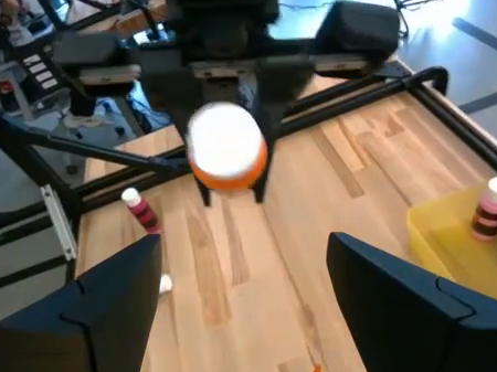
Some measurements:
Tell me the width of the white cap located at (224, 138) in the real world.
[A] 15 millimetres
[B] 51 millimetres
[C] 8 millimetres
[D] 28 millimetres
D
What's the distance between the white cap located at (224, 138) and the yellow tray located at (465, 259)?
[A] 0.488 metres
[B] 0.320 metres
A
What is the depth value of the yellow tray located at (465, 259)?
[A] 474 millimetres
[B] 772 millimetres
A
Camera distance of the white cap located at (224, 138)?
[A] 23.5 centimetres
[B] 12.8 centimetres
B
